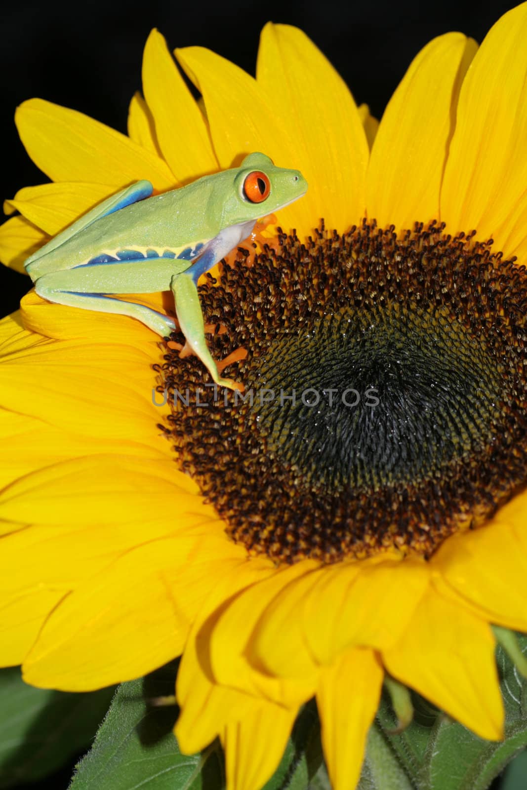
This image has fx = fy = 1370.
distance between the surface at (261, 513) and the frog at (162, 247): 52 millimetres
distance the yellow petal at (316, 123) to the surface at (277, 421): 61 millimetres
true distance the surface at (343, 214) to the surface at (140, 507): 84 millimetres
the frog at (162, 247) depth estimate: 252 millimetres
